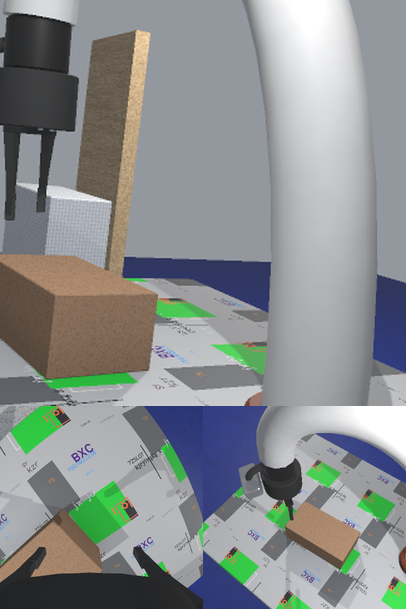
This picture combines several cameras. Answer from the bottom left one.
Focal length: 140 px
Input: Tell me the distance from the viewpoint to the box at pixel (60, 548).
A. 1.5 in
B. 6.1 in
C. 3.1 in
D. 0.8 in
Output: B.
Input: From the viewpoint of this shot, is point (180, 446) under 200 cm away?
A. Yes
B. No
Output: A.
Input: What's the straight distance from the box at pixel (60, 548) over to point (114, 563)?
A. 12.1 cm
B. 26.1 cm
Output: A.
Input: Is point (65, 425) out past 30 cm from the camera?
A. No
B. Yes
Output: A.
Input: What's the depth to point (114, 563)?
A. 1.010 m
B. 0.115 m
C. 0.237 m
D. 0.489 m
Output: C.
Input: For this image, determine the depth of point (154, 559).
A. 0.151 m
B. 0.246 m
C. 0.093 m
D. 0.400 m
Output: B.
